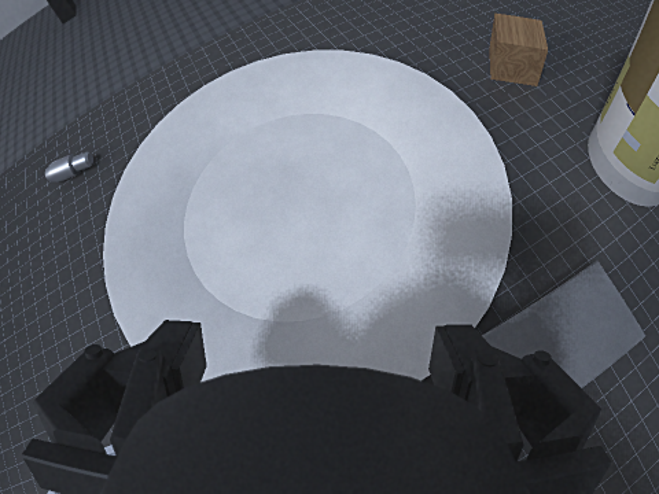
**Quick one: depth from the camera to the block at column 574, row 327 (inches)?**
5.8 in or so.

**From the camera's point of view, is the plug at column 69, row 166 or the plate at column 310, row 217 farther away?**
The plug is the farther one.

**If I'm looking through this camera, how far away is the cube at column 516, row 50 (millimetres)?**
209 mm from the camera.

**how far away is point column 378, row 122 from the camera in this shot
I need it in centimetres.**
Around 22.4 cm.

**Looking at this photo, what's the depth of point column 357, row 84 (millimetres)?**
Its depth is about 232 mm.

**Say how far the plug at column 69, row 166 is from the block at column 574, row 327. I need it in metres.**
Approximately 0.298 m.

